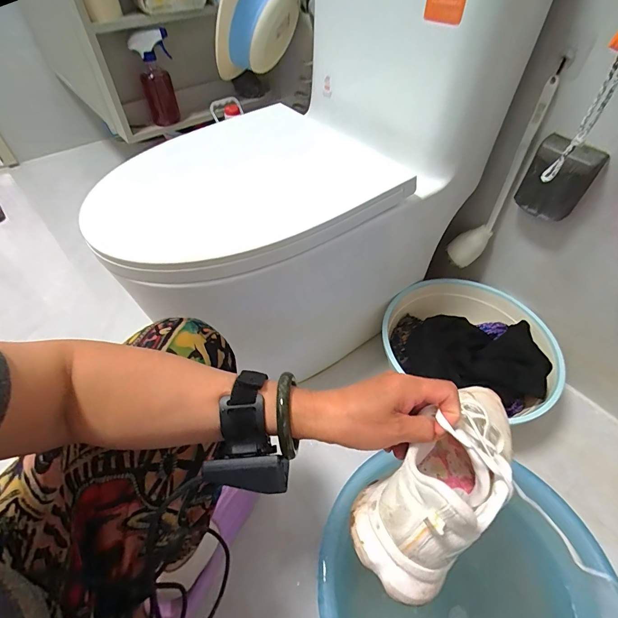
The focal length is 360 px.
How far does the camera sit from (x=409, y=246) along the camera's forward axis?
0.757 m

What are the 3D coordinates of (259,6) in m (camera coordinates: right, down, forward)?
(-0.112, -0.686, 0.813)

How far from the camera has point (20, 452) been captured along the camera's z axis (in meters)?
0.272

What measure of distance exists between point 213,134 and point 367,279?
0.432m

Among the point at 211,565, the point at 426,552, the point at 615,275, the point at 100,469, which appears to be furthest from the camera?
the point at 615,275

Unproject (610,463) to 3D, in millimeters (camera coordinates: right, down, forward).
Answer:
(617, 317, 732)

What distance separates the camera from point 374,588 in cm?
51.5

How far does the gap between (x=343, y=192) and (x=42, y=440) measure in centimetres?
94.0

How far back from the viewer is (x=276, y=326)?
2.153 ft

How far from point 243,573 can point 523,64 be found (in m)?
0.971

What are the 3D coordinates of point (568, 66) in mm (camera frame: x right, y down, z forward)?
(404, -378, 558)

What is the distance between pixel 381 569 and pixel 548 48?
739 millimetres

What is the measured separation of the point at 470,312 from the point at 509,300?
0.090 meters

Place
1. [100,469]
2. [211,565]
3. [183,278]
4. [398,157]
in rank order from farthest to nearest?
[398,157]
[211,565]
[183,278]
[100,469]

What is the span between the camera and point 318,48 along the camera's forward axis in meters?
0.713

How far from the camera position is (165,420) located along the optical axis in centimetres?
28.0

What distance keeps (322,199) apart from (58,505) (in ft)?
3.012

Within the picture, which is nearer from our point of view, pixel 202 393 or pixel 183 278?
pixel 202 393

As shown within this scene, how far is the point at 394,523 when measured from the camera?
0.267m

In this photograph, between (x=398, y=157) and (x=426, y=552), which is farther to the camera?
(x=398, y=157)

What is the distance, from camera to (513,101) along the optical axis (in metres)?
0.619

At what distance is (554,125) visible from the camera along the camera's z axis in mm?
613

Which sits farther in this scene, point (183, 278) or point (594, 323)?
point (594, 323)
